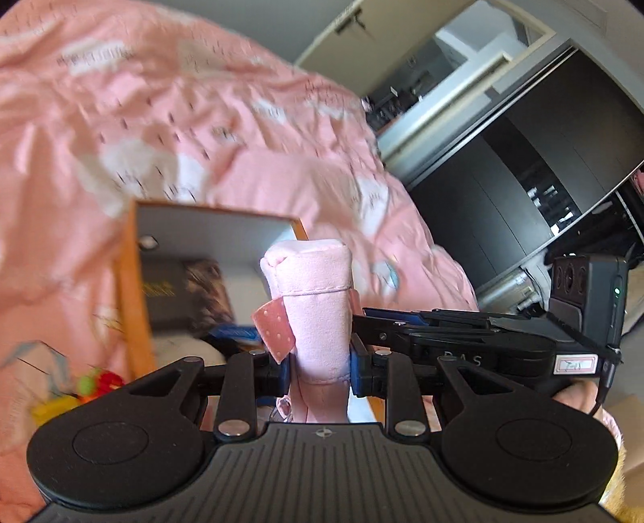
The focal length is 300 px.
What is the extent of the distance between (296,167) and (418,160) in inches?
69.92

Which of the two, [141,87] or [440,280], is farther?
[440,280]

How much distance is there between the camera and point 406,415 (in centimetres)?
6.5

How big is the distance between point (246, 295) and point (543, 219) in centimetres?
185.4

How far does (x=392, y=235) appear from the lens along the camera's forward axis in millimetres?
726

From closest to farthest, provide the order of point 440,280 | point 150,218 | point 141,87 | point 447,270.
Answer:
point 150,218
point 141,87
point 440,280
point 447,270

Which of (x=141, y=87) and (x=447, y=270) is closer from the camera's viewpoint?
(x=141, y=87)

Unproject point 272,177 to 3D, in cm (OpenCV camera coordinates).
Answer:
(-8.4, -15.4, 48.5)

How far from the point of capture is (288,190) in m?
0.487

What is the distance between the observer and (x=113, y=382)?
8.28 inches

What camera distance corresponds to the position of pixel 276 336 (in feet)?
0.359

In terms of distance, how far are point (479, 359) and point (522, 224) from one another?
1898 millimetres

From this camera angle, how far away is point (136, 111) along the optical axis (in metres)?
0.411

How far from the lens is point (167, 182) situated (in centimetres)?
39.7

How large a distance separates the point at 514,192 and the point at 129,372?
2.067 m

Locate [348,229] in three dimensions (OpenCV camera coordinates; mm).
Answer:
(56, -84, 641)

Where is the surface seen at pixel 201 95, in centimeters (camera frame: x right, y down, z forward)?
(-27.3, -39.0, 55.5)

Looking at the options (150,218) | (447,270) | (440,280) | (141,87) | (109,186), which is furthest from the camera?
(447,270)

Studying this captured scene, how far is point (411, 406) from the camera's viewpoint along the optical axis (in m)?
0.069

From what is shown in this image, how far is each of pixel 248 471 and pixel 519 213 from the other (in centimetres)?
203.9

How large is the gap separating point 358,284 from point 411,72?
5.986 m

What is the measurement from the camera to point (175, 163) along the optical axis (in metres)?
0.419

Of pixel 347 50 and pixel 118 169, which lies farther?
pixel 347 50
